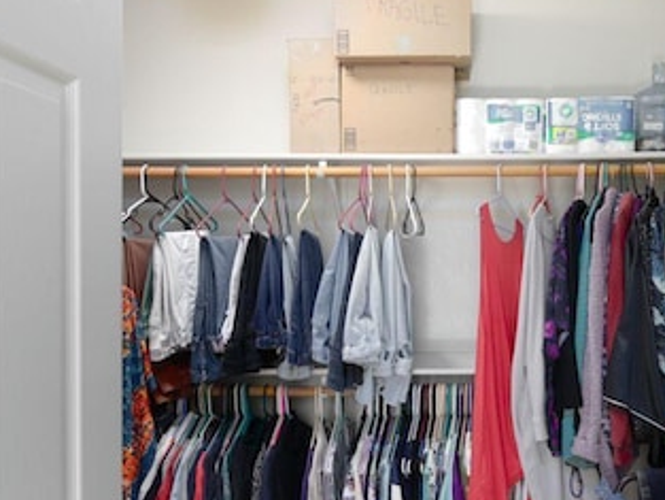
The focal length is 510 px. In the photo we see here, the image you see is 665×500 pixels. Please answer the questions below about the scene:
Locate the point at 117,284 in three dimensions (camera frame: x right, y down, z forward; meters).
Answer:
(-0.32, 0.06, 0.93)

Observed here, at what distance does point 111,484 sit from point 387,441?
3.51 feet

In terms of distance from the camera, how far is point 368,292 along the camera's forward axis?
1.68 metres

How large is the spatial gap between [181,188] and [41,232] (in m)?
1.28

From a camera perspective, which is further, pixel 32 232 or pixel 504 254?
pixel 504 254

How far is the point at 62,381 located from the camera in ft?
2.63

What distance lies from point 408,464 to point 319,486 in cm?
30

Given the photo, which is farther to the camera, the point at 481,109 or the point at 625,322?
the point at 481,109

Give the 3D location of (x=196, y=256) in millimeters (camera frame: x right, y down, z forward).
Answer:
(-399, 24, 1803)

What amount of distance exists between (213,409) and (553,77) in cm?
183

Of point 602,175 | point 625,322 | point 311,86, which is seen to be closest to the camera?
point 625,322

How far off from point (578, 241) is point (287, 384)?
3.81ft

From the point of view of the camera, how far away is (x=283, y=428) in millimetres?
1828

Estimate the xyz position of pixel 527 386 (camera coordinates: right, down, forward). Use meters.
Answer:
(0.63, 0.44, 1.52)

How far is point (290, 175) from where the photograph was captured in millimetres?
2051

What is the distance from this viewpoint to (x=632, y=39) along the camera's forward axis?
71.3 inches

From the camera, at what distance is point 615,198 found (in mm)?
1481

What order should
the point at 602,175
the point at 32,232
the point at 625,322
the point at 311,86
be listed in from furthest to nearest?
the point at 311,86 > the point at 602,175 > the point at 625,322 > the point at 32,232

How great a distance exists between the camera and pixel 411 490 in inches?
63.9

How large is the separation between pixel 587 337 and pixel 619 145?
0.68 m

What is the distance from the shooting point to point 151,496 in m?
1.77

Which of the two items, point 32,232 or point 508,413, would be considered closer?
point 32,232

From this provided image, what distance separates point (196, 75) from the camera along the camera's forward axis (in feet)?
7.41
